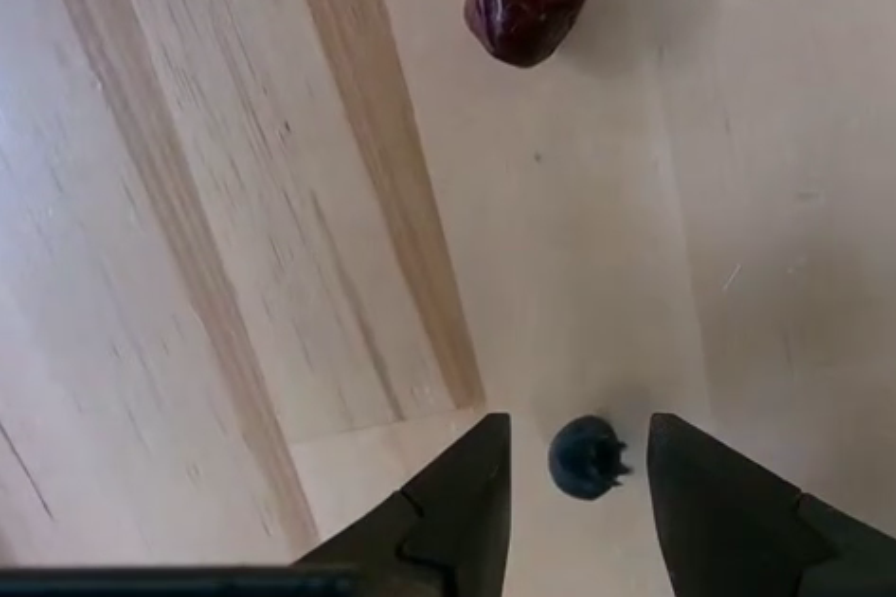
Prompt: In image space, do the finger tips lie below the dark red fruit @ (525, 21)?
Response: yes

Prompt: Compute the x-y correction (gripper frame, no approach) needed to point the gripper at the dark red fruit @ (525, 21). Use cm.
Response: left: 1.1cm, up: 6.9cm

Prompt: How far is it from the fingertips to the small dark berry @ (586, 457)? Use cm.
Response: 0.8cm

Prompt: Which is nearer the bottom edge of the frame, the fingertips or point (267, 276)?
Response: the fingertips

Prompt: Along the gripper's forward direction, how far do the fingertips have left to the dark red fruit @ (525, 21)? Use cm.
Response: 0.6cm

